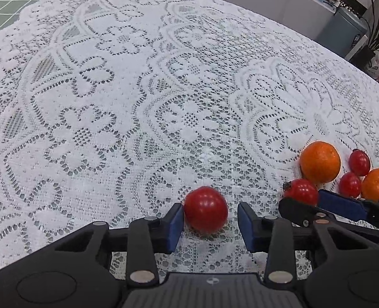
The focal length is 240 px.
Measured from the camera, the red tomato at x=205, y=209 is 0.146 meters away.
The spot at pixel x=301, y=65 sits 0.346 meters from the camera.
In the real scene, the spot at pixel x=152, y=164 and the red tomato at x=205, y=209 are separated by 0.062 meters, point to point.
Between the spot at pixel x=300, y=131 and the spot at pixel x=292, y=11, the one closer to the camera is the spot at pixel x=300, y=131.
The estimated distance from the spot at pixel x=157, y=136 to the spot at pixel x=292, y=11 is 1.683 meters.
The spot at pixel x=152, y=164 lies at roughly 0.186 meters from the camera.
